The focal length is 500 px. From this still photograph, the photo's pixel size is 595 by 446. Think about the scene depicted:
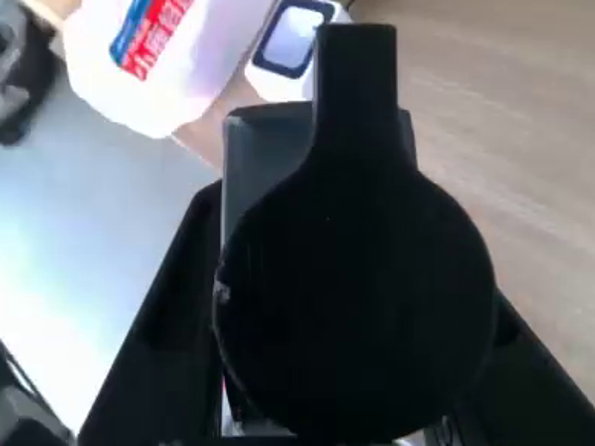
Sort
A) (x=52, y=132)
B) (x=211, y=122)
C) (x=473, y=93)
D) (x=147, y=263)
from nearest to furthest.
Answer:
(x=473, y=93), (x=211, y=122), (x=147, y=263), (x=52, y=132)

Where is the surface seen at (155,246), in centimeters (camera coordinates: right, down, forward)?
(-50.4, 8.2, 174.2)

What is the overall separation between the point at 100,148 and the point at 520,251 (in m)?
2.037

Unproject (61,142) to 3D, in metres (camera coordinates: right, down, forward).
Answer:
(-1.124, -0.385, 2.306)

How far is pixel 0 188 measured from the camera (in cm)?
241.4

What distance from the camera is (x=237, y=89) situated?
658 mm

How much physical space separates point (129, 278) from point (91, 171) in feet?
2.045

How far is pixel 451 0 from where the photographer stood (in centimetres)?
55.9

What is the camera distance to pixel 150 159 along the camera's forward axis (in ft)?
6.367

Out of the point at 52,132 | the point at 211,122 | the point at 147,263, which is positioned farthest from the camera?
the point at 52,132

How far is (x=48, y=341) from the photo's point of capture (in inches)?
71.78

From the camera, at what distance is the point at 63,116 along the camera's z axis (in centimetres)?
239.1

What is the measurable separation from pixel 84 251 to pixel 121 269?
24.8cm

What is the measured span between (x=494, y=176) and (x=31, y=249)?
6.907 feet

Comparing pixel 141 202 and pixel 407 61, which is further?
pixel 141 202

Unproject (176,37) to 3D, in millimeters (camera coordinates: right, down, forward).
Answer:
(-139, -215, 566)

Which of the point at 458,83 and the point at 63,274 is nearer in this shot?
the point at 458,83

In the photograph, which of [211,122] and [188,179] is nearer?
[211,122]

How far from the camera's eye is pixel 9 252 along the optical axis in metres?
2.161

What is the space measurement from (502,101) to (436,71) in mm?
81

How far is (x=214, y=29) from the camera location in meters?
0.556

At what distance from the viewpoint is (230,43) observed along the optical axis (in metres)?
0.598
